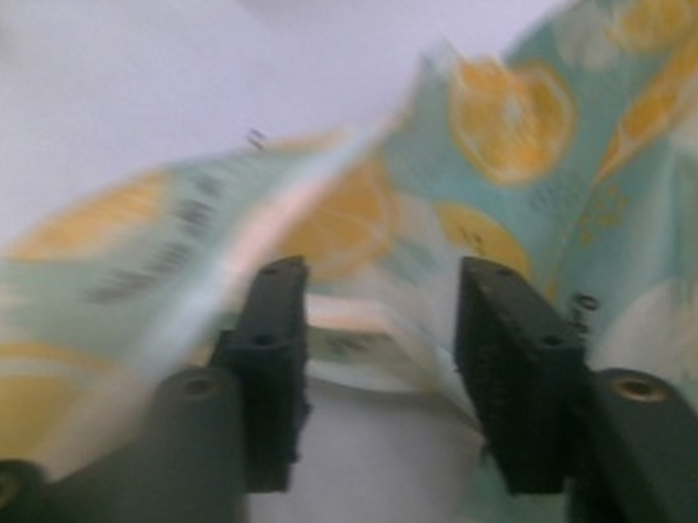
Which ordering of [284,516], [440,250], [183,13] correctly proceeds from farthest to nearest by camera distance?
1. [183,13]
2. [440,250]
3. [284,516]

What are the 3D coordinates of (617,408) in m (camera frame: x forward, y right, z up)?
(0.064, 0.032, -0.017)

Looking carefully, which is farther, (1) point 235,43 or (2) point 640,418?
(1) point 235,43

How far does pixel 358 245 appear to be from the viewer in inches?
5.28

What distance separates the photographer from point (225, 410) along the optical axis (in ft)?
0.211

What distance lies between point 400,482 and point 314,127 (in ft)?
0.363

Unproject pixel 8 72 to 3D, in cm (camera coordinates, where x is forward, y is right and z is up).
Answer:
(19.0, -12.3, 6.8)

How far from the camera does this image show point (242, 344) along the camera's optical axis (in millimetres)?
73

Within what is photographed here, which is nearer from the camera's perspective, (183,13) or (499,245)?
(499,245)

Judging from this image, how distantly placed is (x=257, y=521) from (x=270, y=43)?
6.30 inches

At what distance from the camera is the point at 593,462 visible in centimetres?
6.6

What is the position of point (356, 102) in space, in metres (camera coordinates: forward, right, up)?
(0.180, 0.002, 0.053)

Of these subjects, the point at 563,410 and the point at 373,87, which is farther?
the point at 373,87

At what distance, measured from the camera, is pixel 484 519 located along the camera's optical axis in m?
0.093

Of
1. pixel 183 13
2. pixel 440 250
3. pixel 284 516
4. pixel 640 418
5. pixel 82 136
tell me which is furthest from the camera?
pixel 183 13

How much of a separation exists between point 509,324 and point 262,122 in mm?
122

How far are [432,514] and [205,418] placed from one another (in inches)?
2.66

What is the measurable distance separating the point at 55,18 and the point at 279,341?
20.0cm

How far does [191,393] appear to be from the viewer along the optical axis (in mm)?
70

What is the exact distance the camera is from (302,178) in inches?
5.25

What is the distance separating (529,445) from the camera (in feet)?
0.238

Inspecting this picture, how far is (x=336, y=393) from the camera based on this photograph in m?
0.114
